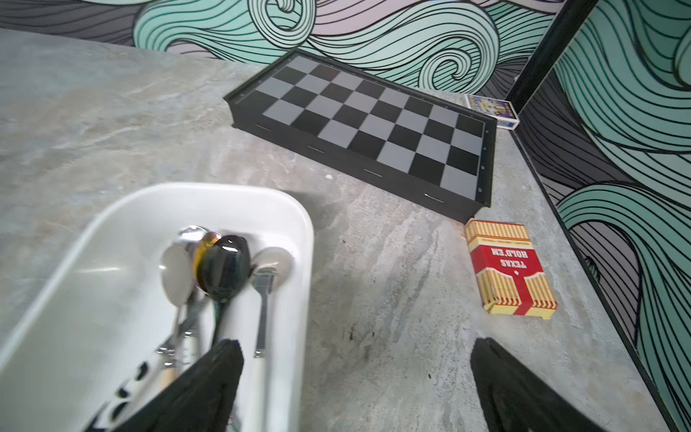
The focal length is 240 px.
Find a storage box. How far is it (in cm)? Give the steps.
Pixel: (512, 279)
Opposite edges: (476, 277), (539, 261)
Apparent size = sqrt((539 - 476)^2 + (277 - 261)^2) = 65 px
Physical size: about 7.2 cm
Depth = focal length * physical size / apparent size = 240 * 7.2 / 65 = 26.6 cm
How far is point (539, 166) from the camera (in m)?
0.454
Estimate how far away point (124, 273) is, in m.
0.199
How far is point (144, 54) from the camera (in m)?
0.414
